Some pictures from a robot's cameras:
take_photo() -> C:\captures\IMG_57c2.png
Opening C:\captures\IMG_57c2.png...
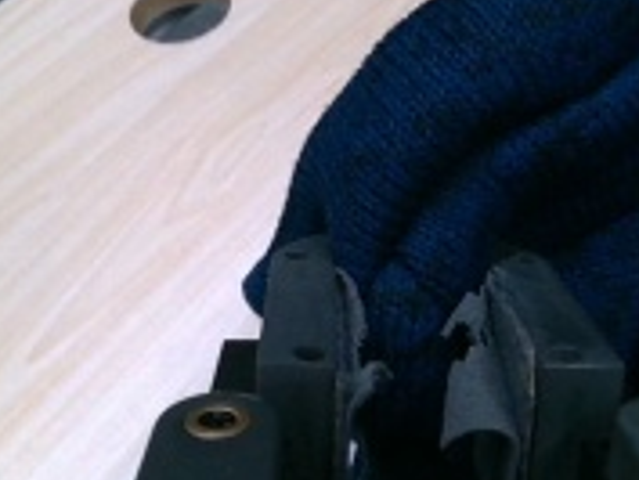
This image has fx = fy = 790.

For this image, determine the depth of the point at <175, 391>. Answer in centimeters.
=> The camera is 27.4 cm from the point at <175, 391>.
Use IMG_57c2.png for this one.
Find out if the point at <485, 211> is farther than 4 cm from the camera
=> Yes.
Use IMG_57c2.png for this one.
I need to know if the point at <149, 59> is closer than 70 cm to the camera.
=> Yes.
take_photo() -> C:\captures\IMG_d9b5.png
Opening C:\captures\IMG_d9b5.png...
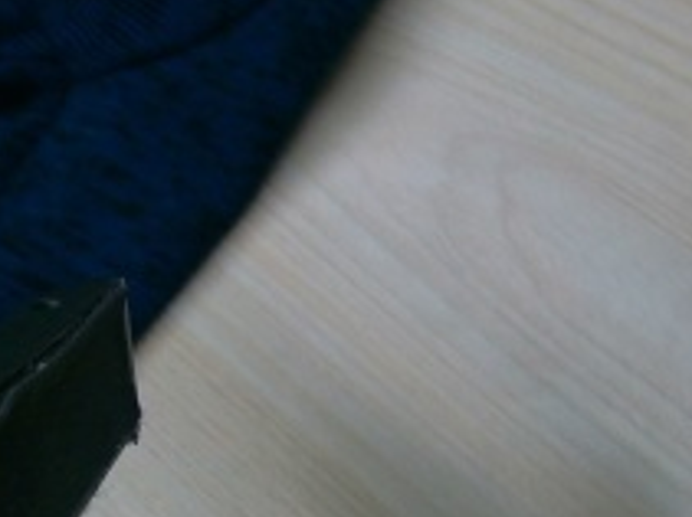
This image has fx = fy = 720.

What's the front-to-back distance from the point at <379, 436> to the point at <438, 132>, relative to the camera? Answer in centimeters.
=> Approximately 2.5 cm.
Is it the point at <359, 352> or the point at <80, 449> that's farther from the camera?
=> I think the point at <359, 352>.
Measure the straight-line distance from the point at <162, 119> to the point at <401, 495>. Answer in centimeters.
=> Just about 9.1 cm.
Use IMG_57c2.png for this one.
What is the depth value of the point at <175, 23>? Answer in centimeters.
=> The depth is 39.7 cm.
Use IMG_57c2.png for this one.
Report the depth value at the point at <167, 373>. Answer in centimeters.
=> Somewhere near 27.9 cm.
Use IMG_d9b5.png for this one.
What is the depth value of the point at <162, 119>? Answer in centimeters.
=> Looks like 15.4 cm.
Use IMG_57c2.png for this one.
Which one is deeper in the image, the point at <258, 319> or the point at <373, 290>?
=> Probably the point at <258, 319>.
